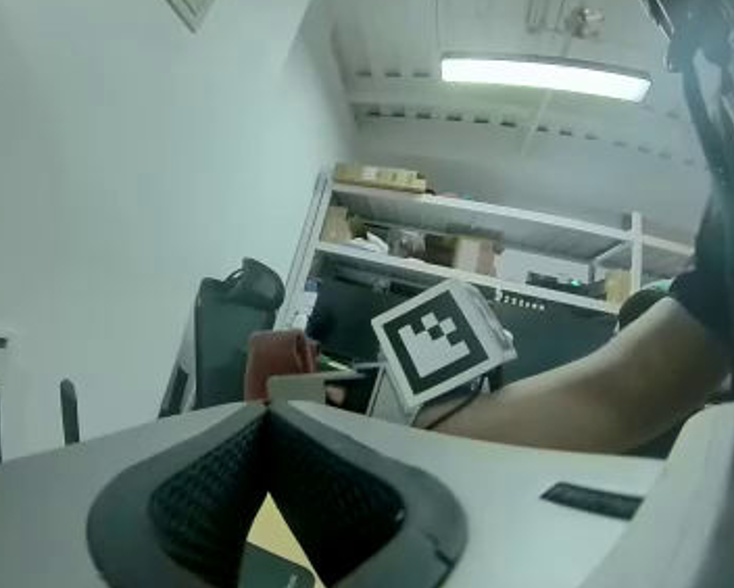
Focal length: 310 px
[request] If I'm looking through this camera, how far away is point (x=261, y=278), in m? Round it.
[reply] 1.10
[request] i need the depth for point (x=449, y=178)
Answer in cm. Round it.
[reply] 274
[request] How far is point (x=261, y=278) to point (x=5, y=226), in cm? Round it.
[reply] 84
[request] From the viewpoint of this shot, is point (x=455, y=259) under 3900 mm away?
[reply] yes
